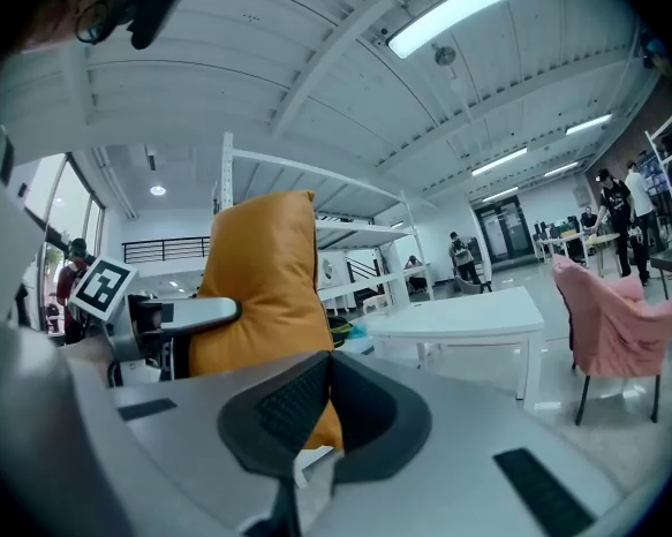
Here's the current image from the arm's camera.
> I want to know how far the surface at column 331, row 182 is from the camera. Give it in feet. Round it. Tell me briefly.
Estimated at 4 feet.
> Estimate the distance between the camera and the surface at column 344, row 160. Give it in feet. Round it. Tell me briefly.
About 8 feet from the camera.
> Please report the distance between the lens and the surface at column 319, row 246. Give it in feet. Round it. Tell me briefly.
About 5 feet from the camera.
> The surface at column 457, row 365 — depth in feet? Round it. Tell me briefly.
Roughly 4 feet from the viewpoint.
